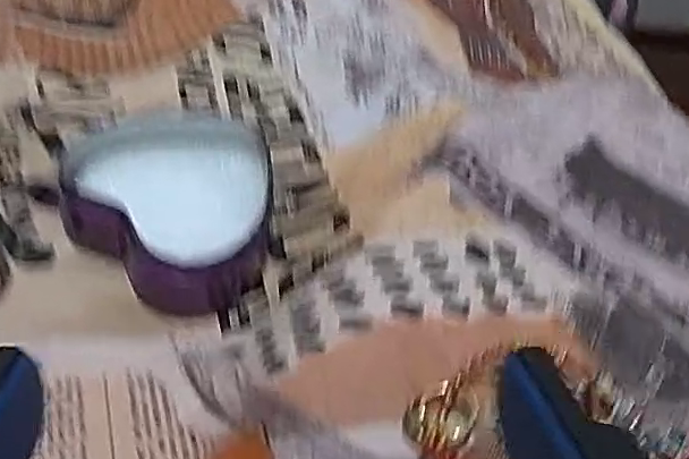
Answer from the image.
The real-world width of the purple heart-shaped box is close to 0.09 m.
From the lens, the purple heart-shaped box is about 0.31 m away.
